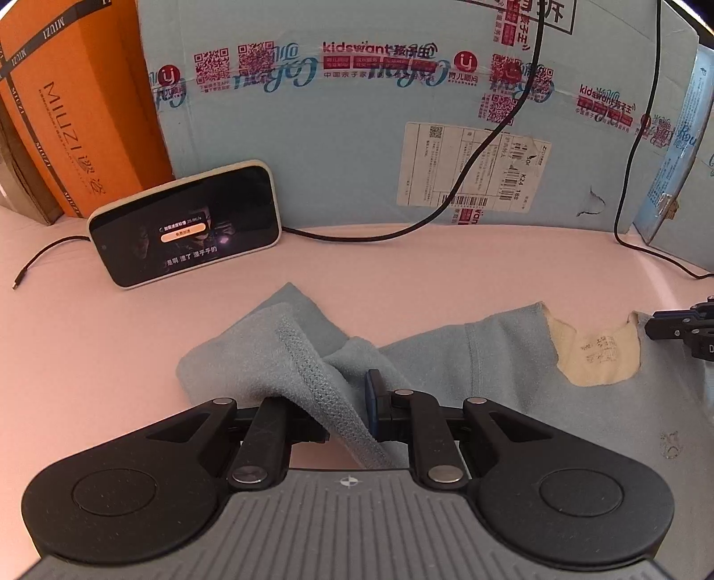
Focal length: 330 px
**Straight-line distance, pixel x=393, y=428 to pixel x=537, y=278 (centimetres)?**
My estimate is 20.8 centimetres.

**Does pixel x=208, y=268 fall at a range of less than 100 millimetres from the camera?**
no

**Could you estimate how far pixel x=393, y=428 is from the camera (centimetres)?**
It's about 9.6 centimetres away.

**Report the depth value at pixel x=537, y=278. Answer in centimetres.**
I'd estimate 23.9 centimetres.

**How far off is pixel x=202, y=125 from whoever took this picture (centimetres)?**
Roughly 19.3 centimetres.

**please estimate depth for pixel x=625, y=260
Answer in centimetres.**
Approximately 26.1 centimetres.

